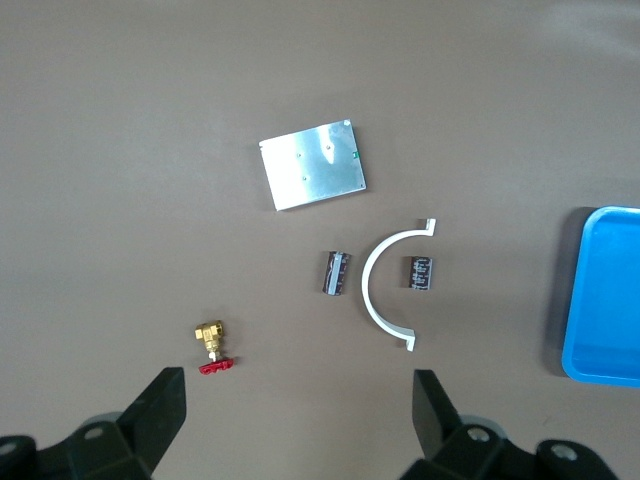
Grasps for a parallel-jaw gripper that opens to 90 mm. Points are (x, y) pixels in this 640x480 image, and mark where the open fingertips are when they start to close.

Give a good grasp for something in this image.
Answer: [[320, 268], [350, 275]]

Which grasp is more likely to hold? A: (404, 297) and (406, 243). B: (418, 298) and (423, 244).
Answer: B

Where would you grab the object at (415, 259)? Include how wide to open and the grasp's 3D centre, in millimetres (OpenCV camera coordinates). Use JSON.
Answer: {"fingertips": [[402, 270], [434, 272]], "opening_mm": 47, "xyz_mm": [144, 41, 585]}

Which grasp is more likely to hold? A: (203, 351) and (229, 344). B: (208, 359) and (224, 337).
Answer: A

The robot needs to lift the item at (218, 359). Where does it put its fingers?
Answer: [[204, 347], [229, 341]]

